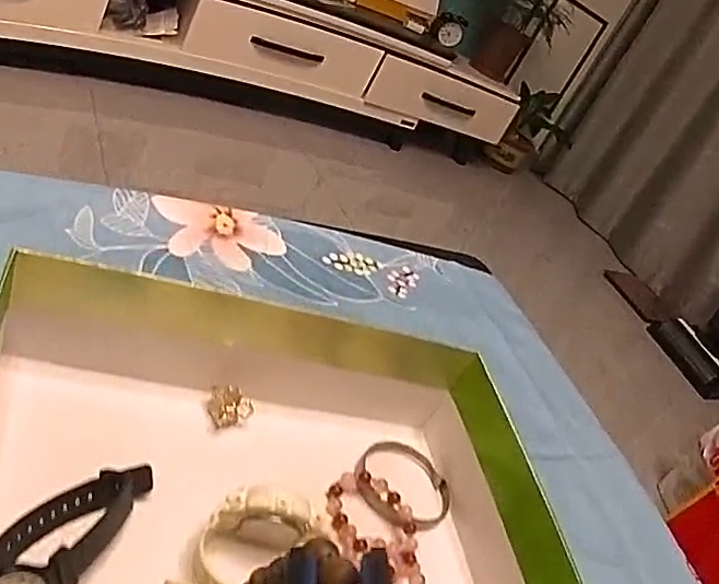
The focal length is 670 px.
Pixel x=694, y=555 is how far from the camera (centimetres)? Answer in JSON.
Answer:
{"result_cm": 70.5}
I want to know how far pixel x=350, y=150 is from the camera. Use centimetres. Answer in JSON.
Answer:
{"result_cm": 209.4}
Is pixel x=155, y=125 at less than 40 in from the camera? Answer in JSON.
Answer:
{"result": false}
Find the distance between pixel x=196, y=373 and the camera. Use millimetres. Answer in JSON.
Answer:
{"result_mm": 363}
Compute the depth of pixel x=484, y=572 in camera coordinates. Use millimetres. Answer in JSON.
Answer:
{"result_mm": 342}
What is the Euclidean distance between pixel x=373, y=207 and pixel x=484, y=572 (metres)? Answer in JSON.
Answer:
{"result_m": 1.549}
